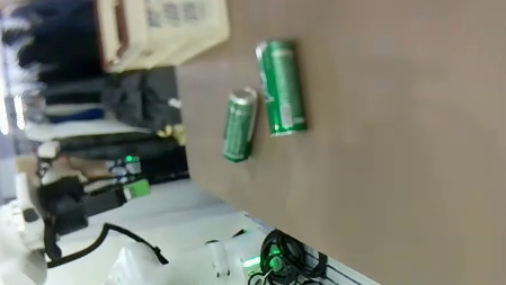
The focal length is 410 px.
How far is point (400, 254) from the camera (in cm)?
41.4
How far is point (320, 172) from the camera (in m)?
0.54
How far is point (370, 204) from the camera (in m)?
0.45
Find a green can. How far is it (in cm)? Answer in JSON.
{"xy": [280, 79], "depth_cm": 52.4}
